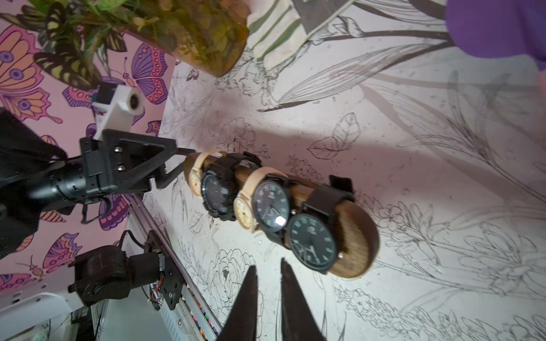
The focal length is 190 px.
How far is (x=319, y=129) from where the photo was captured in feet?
0.798

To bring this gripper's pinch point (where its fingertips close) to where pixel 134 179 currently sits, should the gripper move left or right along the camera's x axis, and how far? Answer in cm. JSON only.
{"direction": "left", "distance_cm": 15.8}

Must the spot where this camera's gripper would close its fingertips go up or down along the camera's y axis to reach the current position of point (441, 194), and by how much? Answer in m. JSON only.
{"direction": "up", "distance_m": 0.029}

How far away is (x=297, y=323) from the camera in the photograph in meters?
0.062

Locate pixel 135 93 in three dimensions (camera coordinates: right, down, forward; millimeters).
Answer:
(-192, -99, 278)

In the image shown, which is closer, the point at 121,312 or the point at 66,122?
the point at 66,122

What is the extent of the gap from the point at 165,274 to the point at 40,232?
1.351 ft

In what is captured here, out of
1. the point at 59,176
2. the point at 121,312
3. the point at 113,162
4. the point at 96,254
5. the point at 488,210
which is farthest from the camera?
the point at 121,312

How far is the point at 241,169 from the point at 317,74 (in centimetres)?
15.8

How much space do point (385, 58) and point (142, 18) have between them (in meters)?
0.313

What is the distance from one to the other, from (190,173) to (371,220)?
220 mm

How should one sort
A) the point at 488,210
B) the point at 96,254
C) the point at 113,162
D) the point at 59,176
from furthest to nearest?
the point at 96,254
the point at 59,176
the point at 113,162
the point at 488,210

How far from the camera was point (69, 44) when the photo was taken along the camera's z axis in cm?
25.4

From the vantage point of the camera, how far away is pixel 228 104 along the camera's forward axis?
1.219 feet

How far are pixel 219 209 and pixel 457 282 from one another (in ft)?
0.695

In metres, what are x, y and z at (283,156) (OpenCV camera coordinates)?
(0.021, -0.014, 0.274)

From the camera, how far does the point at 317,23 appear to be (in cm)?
25.2

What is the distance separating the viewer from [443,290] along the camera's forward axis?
15.6 cm

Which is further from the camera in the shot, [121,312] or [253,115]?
[121,312]

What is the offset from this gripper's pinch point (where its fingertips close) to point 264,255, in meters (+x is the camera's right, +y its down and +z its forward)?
(-0.006, 0.068, 0.181)

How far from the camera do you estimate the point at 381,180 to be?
0.193 metres

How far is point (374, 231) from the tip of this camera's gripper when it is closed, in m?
0.077

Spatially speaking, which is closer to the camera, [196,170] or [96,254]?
[196,170]

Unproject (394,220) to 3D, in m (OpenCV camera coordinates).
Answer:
(0.120, 0.047, 0.182)

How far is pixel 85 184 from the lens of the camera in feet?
0.711

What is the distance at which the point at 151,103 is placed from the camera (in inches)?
24.55

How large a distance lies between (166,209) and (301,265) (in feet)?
1.290
